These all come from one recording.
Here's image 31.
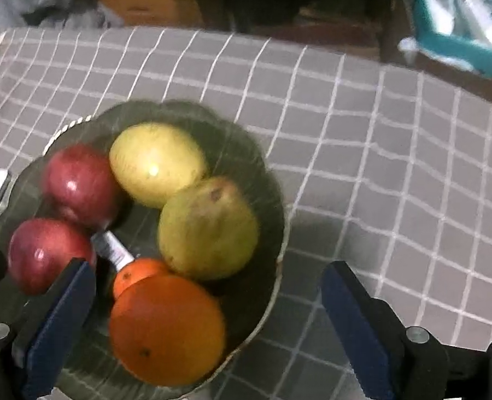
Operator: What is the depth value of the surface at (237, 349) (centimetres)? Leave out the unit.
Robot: 17.3
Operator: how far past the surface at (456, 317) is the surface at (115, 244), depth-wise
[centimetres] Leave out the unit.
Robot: 5.9
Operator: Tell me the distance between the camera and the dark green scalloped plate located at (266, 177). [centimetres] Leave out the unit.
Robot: 22.5
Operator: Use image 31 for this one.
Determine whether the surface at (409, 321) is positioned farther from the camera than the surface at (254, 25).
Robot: Nope
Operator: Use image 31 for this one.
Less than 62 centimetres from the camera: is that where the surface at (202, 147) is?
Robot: Yep
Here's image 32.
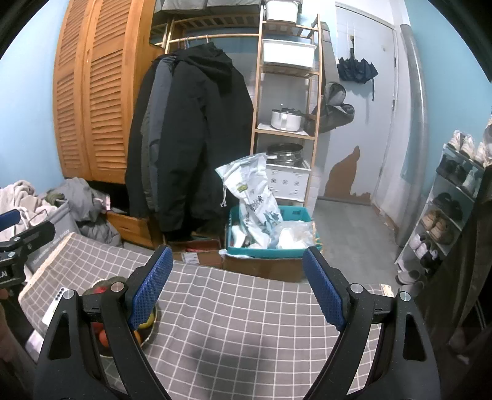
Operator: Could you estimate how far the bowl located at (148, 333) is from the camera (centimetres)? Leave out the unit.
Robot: 31.6
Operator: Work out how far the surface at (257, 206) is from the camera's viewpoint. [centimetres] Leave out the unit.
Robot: 71.1
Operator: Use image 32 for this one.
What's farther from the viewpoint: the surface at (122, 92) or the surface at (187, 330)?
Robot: surface at (122, 92)
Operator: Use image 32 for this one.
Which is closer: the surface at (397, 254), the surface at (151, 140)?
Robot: surface at (151, 140)
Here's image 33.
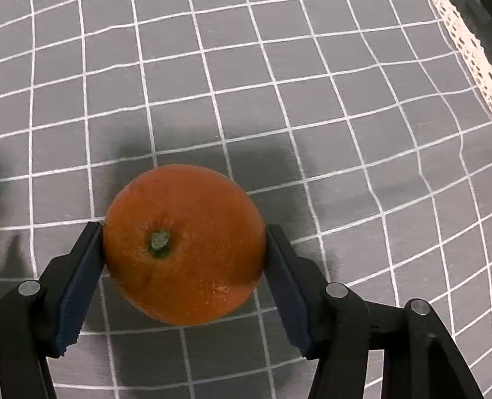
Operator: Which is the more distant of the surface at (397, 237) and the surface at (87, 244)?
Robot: surface at (397, 237)
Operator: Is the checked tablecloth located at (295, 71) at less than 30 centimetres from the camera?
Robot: Yep
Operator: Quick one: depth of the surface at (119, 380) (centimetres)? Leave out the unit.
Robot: 13.1
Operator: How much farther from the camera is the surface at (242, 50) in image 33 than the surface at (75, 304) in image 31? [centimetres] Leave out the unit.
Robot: 9.2
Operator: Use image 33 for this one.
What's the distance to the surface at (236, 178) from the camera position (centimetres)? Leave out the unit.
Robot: 17.0
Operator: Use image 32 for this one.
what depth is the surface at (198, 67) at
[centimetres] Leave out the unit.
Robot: 59.4
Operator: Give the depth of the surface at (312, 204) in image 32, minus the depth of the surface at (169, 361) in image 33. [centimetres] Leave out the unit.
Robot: 113.0
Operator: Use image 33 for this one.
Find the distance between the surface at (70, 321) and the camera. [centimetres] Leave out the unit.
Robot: 6.7
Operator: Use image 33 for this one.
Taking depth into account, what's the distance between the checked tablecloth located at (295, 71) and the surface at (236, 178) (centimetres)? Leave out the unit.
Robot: 8.2
